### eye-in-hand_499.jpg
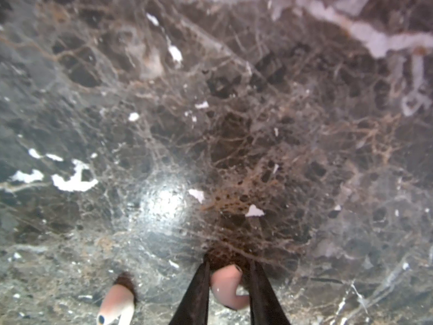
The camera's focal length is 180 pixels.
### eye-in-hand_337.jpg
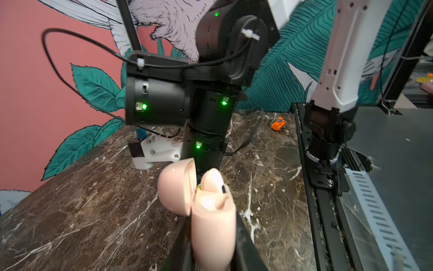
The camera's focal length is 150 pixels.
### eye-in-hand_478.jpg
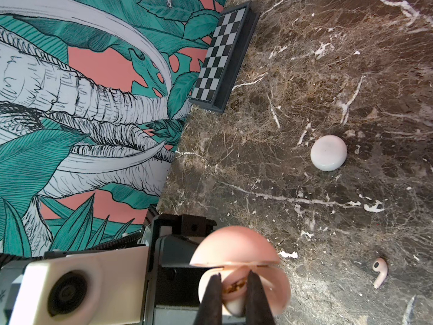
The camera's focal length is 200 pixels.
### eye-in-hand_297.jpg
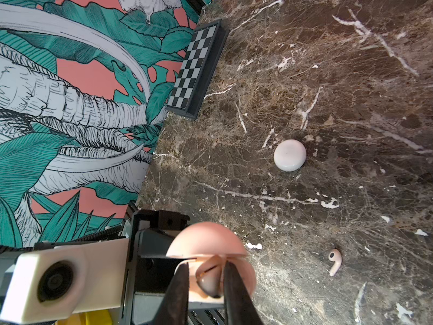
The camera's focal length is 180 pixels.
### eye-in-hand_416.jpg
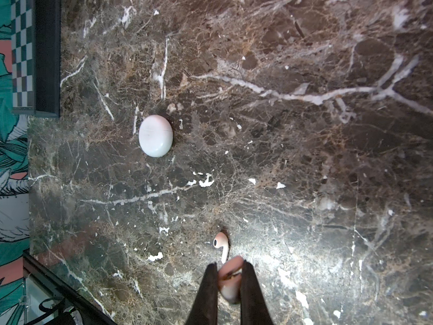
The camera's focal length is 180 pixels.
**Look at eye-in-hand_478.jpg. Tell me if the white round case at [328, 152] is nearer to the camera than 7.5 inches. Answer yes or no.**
No.

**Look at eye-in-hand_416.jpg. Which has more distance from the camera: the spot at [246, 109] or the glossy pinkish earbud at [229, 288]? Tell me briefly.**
The spot at [246, 109] is further.

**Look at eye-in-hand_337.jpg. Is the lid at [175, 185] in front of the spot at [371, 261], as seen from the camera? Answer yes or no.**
Yes.

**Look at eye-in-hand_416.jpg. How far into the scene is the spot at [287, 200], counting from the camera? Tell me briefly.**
Close to 6.6 inches.

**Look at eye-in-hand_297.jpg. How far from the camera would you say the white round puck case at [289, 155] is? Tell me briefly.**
11.9 inches, roughly.

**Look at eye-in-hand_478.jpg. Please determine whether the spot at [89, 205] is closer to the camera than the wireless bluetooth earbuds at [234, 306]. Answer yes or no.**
No.

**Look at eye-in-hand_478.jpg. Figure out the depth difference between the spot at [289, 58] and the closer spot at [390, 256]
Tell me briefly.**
About 7.3 inches.

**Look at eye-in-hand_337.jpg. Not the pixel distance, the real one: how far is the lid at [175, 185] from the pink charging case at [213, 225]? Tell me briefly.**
My estimate is 0.9 inches.

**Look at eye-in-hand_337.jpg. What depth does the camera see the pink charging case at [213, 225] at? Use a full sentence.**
The camera is 2.4 inches from the pink charging case at [213, 225].

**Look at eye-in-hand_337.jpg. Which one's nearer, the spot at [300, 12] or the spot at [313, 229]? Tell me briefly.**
The closer one is the spot at [313, 229].

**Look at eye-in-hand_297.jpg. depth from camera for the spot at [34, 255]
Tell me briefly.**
3.6 inches or so.

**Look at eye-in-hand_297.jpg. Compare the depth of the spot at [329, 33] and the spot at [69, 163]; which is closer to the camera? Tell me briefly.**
That's the spot at [329, 33].

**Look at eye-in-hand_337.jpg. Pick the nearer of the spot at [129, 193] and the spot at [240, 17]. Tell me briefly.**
That would be the spot at [240, 17].

